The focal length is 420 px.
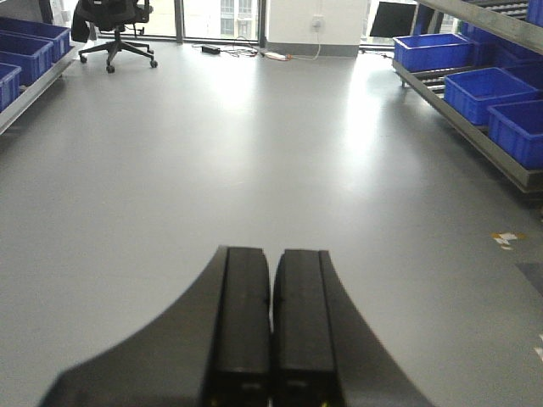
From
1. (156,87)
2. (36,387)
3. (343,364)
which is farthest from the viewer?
(156,87)

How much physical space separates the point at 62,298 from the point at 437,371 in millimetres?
1139

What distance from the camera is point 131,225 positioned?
1.669 m

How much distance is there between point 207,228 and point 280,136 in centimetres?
93.2

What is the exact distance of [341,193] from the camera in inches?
75.89

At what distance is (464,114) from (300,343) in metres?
2.453

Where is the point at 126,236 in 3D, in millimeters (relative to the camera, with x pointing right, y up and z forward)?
(-518, -197, 1610)

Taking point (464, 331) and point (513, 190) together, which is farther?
point (513, 190)

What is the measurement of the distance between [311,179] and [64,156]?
1.240 meters

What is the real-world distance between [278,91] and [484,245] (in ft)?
6.038

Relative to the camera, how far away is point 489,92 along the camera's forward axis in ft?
8.091

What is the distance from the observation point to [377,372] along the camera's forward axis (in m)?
0.077

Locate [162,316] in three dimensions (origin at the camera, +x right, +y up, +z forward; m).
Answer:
(-0.021, -0.028, 0.088)

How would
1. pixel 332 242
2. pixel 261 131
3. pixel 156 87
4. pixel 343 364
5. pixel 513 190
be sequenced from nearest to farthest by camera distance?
pixel 343 364
pixel 332 242
pixel 513 190
pixel 261 131
pixel 156 87

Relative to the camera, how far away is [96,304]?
132.3 cm

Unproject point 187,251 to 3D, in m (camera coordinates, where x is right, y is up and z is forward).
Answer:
(-0.278, -0.247, 1.552)

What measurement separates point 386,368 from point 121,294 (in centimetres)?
140.6

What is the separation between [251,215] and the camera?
5.758 ft

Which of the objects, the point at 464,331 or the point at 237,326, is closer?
the point at 237,326

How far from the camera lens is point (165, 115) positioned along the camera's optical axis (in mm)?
2620

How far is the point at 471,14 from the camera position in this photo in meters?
2.126

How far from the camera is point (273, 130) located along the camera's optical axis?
2498 mm
